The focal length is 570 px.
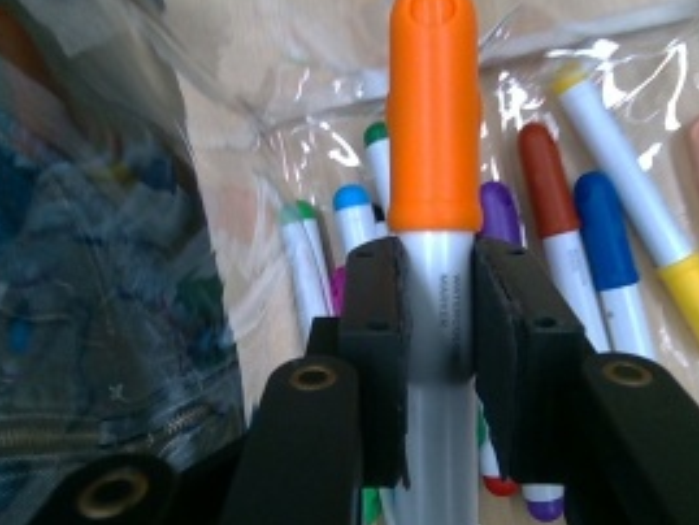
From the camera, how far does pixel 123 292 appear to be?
0.987 feet

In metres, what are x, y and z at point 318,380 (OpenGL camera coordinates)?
(-0.004, -0.015, -0.074)

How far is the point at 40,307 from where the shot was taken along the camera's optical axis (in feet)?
0.806

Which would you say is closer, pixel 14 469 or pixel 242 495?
pixel 242 495

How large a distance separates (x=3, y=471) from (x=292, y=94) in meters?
0.179

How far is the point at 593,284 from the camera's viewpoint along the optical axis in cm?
21.8

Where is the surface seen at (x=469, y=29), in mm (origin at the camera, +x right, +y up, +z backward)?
(24, 46, -108)

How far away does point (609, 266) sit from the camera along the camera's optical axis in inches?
8.43

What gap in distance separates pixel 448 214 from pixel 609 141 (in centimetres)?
15.1

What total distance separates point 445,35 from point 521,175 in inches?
5.58

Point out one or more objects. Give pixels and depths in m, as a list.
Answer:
- orange-capped marker (435, 128): 0.104 m

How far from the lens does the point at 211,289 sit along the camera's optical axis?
0.258m

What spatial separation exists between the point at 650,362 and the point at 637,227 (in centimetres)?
16.7

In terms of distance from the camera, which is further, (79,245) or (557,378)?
(79,245)

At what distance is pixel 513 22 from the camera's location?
0.239m

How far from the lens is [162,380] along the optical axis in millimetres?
289

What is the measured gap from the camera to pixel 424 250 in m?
0.103

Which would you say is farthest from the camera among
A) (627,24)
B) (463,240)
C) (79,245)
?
(79,245)
